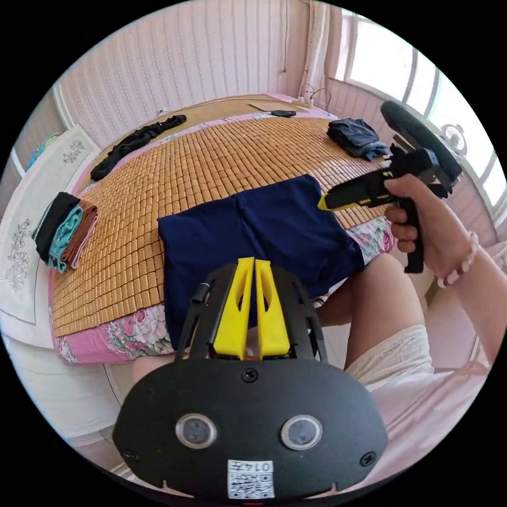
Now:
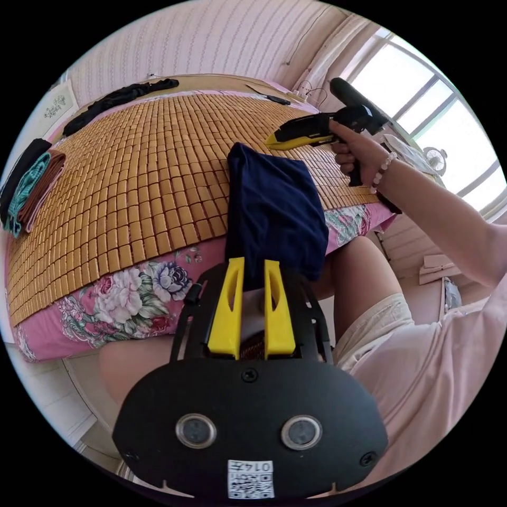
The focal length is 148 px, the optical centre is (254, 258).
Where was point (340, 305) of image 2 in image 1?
[355, 333]
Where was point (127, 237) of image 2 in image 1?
[154, 281]
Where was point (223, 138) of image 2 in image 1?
[228, 175]
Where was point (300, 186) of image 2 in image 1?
[302, 214]
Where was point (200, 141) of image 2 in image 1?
[208, 184]
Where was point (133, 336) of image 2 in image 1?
[160, 353]
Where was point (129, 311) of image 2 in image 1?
[157, 336]
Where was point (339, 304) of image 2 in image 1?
[354, 332]
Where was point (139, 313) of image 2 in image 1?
[164, 337]
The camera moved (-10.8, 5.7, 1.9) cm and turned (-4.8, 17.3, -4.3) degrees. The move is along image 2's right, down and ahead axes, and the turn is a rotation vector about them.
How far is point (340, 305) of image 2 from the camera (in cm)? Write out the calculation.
Match in image 1: (355, 333)
Lens distortion: too large to triangulate
Depth ≈ 40.1 cm
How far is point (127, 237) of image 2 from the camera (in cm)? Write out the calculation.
Match in image 1: (154, 281)
Lens distortion: too large to triangulate
Depth ≈ 23.6 cm
